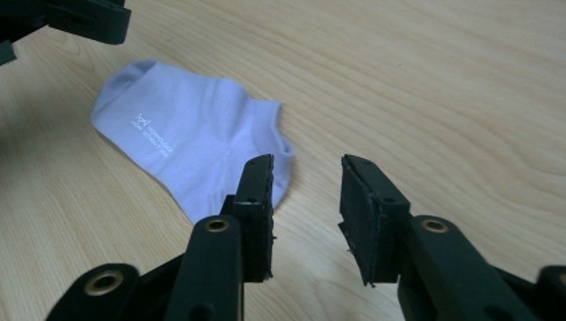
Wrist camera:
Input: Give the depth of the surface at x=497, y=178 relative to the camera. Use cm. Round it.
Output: 15 cm
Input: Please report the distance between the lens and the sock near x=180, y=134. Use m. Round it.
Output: 0.19 m
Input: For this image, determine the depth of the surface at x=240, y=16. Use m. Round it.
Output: 0.27 m
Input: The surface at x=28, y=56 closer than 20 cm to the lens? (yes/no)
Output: No
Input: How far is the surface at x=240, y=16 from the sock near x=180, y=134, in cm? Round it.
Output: 15 cm
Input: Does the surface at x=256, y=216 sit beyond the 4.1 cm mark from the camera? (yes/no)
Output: Yes
